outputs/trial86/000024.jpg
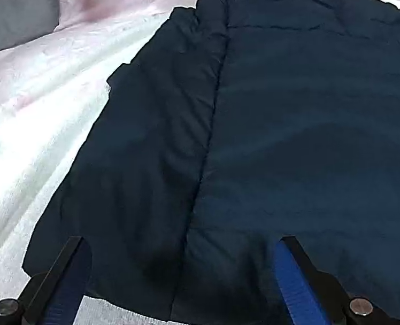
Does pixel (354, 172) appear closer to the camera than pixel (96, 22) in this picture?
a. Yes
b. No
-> a
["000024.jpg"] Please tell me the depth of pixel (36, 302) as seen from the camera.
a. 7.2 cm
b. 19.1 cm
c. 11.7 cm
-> a
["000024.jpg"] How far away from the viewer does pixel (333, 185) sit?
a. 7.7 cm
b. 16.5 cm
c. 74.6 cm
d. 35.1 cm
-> b
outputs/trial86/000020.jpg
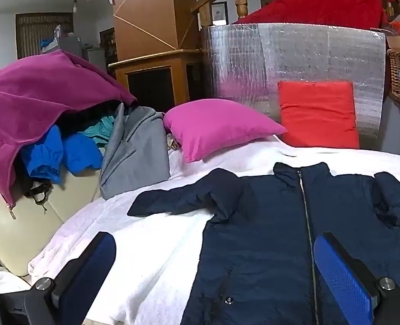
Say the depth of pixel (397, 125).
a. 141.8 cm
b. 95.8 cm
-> b
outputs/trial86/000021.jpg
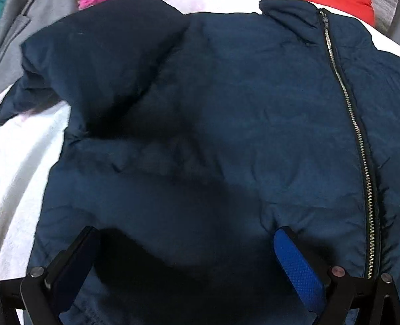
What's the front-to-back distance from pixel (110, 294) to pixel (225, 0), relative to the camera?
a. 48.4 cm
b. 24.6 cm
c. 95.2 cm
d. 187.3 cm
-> b
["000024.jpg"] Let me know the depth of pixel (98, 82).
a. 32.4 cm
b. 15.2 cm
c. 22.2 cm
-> a
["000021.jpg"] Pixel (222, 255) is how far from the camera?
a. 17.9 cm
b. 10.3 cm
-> b
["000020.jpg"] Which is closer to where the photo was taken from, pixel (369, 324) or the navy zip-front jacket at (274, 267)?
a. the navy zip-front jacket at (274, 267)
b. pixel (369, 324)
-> b
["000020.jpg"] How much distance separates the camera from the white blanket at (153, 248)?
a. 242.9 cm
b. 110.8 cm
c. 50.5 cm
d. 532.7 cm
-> c
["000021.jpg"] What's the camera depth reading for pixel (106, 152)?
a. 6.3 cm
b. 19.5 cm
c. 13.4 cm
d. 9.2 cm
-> c
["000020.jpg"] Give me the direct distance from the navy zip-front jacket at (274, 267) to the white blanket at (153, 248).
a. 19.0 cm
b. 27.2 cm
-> b
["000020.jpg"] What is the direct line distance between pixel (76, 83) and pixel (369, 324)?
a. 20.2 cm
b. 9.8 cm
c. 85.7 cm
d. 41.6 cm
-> c
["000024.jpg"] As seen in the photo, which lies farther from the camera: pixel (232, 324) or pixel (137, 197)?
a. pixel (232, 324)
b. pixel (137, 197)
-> b
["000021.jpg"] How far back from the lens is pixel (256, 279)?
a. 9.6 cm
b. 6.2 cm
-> a
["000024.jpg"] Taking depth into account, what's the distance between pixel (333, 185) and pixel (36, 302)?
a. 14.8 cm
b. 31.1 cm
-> a
